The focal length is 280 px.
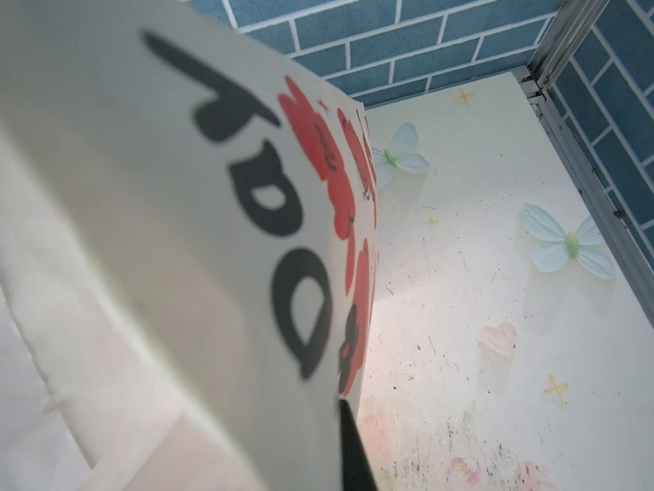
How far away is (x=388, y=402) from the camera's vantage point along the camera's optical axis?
0.296 meters

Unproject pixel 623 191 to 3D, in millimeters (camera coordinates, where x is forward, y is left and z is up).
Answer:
(374, -401, 68)

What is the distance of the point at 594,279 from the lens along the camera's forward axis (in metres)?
0.314

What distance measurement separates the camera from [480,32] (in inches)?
15.05

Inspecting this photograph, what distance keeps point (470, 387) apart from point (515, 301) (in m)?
0.107

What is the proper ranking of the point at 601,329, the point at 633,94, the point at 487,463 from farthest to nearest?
the point at 633,94
the point at 601,329
the point at 487,463

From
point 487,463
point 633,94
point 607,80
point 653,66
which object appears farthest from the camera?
point 607,80

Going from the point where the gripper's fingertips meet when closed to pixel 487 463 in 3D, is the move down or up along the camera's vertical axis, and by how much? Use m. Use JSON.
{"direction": "down", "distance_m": 0.151}

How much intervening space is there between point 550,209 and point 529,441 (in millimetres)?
251

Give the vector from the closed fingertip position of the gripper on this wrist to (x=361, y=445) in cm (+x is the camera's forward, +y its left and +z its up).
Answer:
(-2.0, -1.0, 0.4)

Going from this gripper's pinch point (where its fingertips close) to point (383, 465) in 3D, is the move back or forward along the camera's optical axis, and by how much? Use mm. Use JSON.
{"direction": "forward", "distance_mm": 186}

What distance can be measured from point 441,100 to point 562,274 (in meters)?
0.273

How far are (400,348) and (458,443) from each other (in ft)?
0.334

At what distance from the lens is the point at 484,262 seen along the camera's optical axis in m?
0.335

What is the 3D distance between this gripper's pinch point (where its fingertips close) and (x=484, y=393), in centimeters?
27.5

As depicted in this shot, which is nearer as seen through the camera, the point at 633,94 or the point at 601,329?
the point at 601,329

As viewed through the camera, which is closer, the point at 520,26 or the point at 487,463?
the point at 487,463

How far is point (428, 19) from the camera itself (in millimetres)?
350

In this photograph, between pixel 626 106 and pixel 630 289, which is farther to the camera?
pixel 626 106

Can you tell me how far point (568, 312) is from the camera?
0.305m

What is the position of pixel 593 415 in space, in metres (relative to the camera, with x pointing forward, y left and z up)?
(0.272, -0.271, -0.161)

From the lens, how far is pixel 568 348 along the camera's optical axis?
0.963 ft

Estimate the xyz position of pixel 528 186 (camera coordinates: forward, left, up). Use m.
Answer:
(0.360, -0.261, 0.071)

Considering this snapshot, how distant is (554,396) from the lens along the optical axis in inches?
11.05

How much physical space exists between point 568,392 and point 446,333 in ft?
0.424

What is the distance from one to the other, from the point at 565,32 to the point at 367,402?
0.530 metres

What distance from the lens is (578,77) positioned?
0.408 meters
